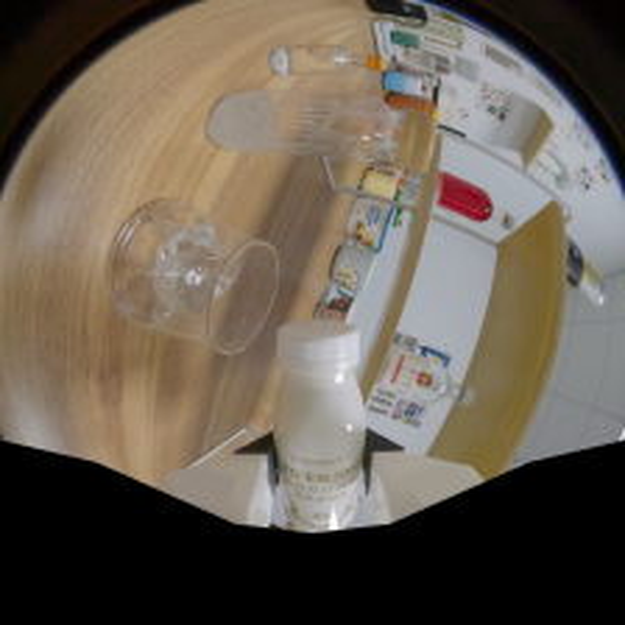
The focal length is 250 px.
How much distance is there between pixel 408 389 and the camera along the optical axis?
7.22 inches

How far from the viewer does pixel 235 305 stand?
15.5cm

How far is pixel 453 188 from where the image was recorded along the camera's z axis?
18.1 cm

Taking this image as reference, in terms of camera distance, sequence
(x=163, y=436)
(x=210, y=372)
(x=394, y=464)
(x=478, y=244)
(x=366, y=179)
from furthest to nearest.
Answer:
(x=478, y=244) > (x=366, y=179) > (x=210, y=372) > (x=163, y=436) > (x=394, y=464)

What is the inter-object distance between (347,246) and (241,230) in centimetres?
42.8

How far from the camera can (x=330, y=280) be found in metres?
0.66

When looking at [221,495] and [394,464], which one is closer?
[221,495]

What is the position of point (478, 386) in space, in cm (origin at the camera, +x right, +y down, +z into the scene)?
(22.9, 10.0, 26.8)

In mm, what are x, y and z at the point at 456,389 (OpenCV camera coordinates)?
(129, 68, 185)

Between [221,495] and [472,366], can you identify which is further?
[472,366]

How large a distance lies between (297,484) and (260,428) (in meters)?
0.48

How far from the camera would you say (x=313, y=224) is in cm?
38.8

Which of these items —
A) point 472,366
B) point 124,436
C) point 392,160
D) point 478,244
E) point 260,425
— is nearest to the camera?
point 392,160

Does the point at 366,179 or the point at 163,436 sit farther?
the point at 366,179

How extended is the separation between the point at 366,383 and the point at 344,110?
179mm

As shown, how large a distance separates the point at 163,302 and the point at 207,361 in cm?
15.7

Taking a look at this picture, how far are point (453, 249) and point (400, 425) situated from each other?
1605mm

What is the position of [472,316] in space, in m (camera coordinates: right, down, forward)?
(1.381, 0.021, 1.776)

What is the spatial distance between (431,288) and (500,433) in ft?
6.27

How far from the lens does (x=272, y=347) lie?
41.4cm

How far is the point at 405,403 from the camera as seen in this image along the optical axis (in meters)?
1.87

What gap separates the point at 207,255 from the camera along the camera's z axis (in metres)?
0.10

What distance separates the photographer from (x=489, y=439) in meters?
0.18
